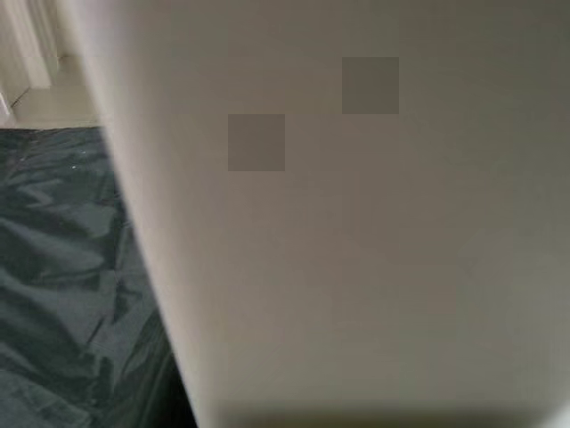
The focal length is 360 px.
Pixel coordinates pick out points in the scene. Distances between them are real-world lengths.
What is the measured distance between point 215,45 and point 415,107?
0.018 meters

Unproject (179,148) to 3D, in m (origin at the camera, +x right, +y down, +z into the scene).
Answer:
(-0.012, -0.007, 0.039)

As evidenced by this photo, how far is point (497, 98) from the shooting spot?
29 mm

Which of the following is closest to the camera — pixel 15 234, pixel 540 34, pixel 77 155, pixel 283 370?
pixel 540 34

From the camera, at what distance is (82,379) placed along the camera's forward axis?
0.222m

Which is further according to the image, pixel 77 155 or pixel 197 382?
pixel 77 155

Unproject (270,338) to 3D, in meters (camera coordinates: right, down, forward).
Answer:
(-0.003, 0.019, 0.054)

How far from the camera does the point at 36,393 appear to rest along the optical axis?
0.695 ft

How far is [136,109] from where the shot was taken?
1.46 inches

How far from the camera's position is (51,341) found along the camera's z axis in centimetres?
23.9

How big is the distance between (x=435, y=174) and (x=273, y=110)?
18mm

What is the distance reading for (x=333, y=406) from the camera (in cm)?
6.2

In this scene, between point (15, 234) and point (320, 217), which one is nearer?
point (320, 217)

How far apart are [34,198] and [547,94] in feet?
1.376

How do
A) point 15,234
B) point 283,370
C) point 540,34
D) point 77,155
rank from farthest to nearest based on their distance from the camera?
point 77,155, point 15,234, point 283,370, point 540,34

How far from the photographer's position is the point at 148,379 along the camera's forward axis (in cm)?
22.5

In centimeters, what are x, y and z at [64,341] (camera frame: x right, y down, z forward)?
(-15.1, 8.5, 24.1)

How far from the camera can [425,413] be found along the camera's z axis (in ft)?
0.202

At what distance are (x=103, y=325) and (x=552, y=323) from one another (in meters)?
0.273

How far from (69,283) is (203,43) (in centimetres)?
30.3

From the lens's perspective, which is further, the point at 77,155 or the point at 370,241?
the point at 77,155

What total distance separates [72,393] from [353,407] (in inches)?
8.67

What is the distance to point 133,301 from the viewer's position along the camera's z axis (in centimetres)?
27.1
